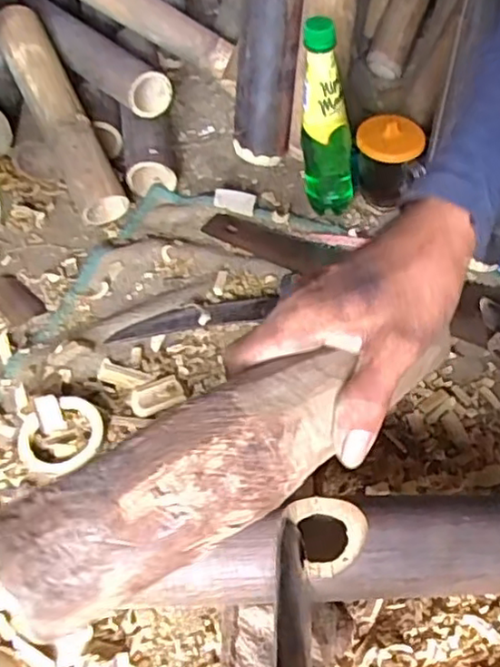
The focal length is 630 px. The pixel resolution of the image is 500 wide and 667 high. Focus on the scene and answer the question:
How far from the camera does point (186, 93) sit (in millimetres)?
945

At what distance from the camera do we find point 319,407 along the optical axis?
1.041 ft

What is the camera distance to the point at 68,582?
10.95 inches

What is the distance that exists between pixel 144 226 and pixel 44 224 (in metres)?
0.115

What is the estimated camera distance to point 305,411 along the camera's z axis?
1.031 ft

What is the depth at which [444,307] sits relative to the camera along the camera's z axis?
0.312m

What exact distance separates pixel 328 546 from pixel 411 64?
30.51 inches

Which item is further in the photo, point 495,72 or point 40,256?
point 40,256

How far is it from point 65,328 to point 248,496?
44.3 centimetres

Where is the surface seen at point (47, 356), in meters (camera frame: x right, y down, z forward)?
(-0.185, 0.026, 0.662)

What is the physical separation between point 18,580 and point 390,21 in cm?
86.6

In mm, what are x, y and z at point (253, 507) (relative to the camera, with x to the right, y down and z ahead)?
(4, 86, 306)

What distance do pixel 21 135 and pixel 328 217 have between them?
0.395m

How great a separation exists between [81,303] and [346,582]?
0.433 metres

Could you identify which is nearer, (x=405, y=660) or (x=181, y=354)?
(x=405, y=660)

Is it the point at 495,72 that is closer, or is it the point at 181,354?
the point at 495,72

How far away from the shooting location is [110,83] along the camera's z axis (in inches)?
31.20

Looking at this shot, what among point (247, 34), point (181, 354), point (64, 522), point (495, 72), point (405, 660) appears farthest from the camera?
point (247, 34)

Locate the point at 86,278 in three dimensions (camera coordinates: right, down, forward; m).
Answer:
(-0.164, -0.055, 0.733)

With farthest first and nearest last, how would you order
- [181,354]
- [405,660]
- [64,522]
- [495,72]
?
[181,354] > [405,660] > [495,72] > [64,522]

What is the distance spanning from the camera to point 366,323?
31.4 centimetres

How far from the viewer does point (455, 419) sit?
1.889 ft

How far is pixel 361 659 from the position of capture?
0.458m
